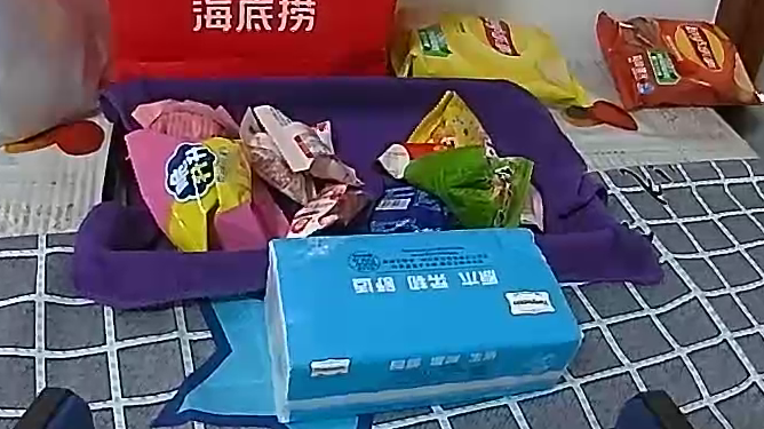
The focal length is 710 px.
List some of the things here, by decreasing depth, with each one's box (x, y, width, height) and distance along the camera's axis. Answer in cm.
- red snack bag: [596, 13, 168, 97]; 67.5 cm
- yellow chip bag: [393, 14, 198, 91]; 62.2 cm
- blue snack package: [368, 182, 87, 53]; 47.2 cm
- green snack package: [403, 145, 129, 83]; 43.9 cm
- purple fabric tray: [73, 77, 588, 231]; 38.2 cm
- blue tissue box: [265, 229, 315, 192]; 34.0 cm

